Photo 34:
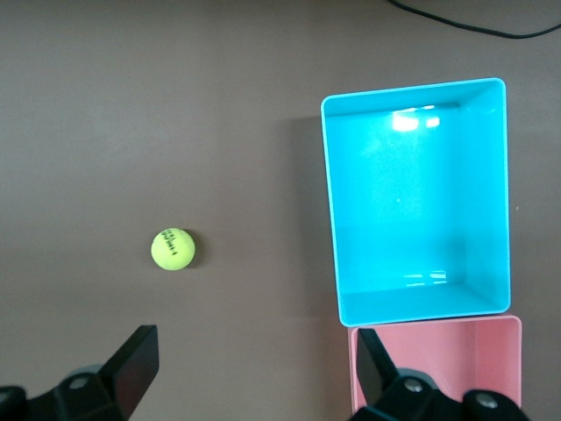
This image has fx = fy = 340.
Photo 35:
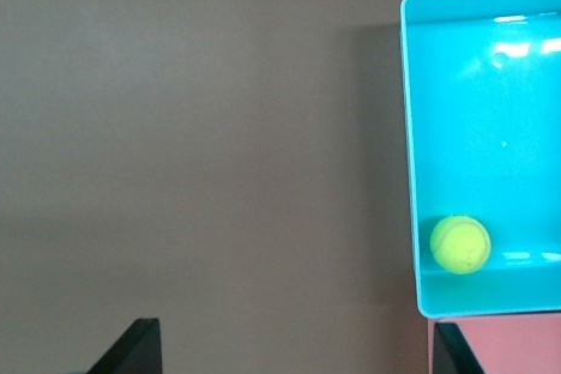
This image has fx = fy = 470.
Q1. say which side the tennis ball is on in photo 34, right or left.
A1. left

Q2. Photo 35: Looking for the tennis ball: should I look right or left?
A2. right

